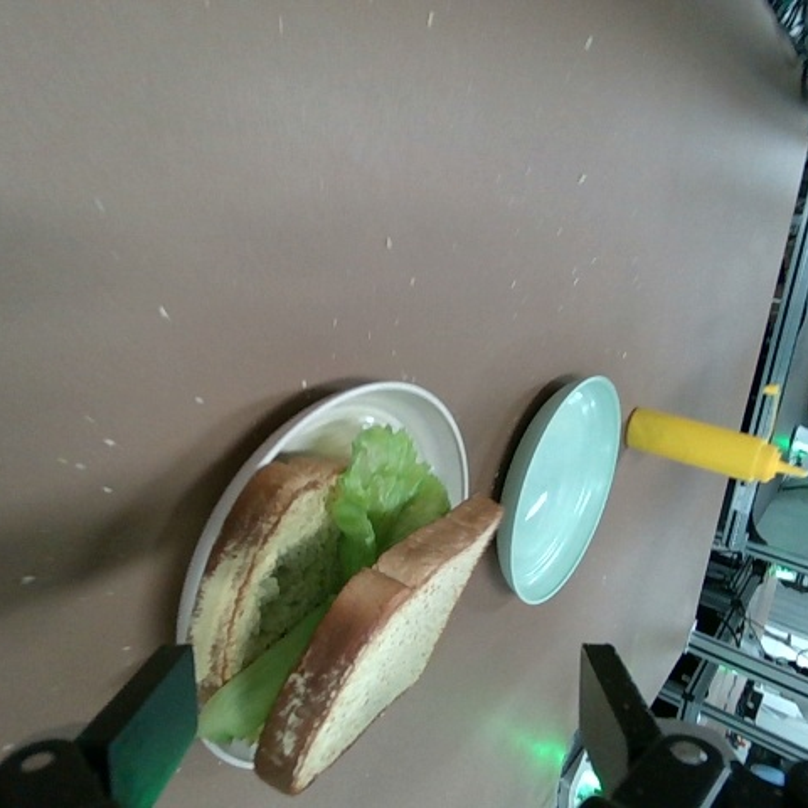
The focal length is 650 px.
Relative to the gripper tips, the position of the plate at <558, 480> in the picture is higher.
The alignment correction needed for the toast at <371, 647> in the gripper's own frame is 10mm left and 22mm down.
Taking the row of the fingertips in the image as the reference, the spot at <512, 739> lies below it.
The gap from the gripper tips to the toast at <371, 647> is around 59mm.
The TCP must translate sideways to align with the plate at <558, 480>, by 118mm right.
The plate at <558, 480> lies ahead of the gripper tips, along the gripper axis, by 396mm.
